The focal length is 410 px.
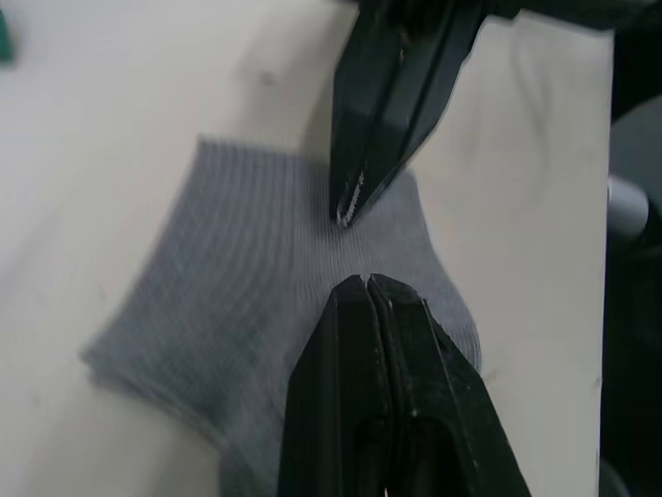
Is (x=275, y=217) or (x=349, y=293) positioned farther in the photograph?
(x=275, y=217)

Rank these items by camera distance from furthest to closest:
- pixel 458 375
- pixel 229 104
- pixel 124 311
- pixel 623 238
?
pixel 623 238, pixel 229 104, pixel 124 311, pixel 458 375

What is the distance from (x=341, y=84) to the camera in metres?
0.11

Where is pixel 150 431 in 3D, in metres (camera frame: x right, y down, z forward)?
(-0.048, 0.049, 0.107)

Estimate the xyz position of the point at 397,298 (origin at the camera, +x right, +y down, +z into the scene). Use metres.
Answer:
(0.012, 0.009, 0.077)

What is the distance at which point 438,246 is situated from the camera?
0.15 metres

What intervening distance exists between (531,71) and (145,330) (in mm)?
223

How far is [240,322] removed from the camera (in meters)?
0.11

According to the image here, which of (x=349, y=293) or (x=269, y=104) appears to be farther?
(x=269, y=104)

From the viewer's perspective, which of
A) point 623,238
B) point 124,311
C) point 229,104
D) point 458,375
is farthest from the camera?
point 623,238

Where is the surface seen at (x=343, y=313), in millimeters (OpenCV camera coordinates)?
(2, 12, 73)

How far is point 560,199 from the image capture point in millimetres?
179

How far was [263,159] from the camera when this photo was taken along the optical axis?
0.15 m

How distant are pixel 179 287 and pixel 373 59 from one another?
84mm

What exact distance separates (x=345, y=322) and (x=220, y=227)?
7.8 centimetres

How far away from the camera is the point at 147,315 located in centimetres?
11.6

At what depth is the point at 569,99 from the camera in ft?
0.69

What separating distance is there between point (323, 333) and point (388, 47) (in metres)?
0.09

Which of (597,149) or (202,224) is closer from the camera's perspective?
(202,224)

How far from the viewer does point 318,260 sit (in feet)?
0.43

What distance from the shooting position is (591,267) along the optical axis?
163mm

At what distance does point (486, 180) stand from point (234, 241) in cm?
11.0
